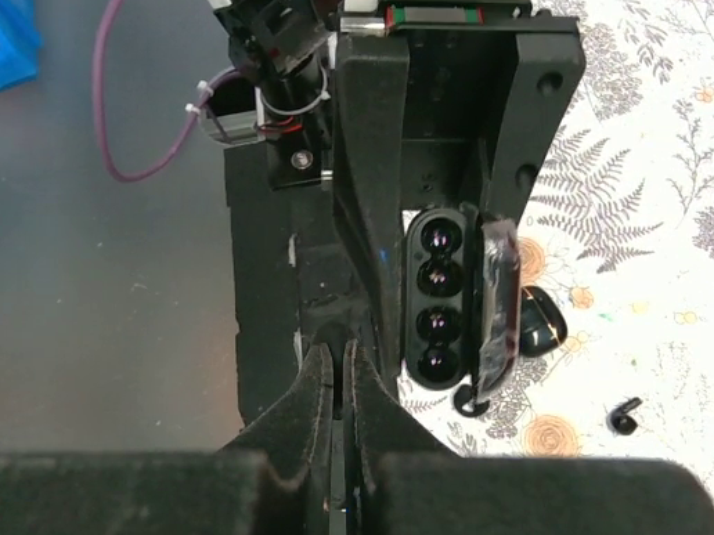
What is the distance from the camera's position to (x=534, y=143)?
7.21 inches

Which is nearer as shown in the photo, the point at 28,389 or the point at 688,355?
the point at 688,355

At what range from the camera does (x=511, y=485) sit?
1.28 inches

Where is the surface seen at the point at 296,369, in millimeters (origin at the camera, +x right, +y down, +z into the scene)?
(-50, 85, 447)

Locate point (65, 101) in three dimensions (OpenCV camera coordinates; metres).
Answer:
(-0.317, -0.181, 0.587)

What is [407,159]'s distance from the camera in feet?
0.69

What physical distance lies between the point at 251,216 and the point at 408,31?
1.169ft

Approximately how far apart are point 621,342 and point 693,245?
10.2cm

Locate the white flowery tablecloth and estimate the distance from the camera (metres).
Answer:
[678,226], 0.447 metres

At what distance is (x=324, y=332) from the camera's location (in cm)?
45.7

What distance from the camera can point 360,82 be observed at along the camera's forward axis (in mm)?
167

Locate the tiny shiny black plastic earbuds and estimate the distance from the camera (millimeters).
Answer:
[540,322], 411 millimeters

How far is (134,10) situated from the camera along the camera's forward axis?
0.62 metres

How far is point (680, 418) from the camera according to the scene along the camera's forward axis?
396 mm

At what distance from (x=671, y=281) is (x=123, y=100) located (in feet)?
1.81

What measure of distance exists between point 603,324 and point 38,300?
0.50 meters

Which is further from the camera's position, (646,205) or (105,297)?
(105,297)

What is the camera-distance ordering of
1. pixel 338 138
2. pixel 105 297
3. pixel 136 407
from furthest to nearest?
pixel 105 297 > pixel 136 407 > pixel 338 138

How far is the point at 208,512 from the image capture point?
31mm
